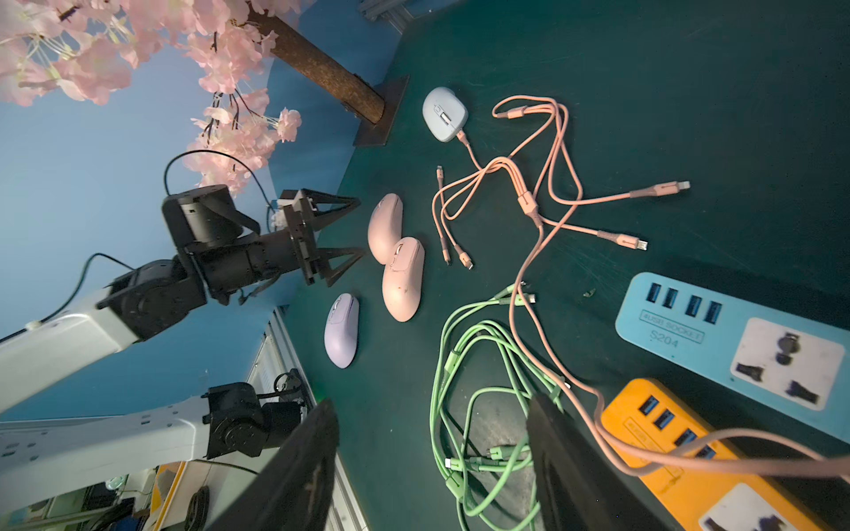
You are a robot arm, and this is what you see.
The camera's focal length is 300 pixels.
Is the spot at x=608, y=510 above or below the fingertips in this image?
Below.

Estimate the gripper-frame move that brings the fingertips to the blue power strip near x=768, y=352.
19.2 cm right / 3.6 cm down / 6.4 cm forward.

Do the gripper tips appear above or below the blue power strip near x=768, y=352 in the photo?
Below.

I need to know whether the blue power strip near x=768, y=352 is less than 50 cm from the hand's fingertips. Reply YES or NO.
YES.

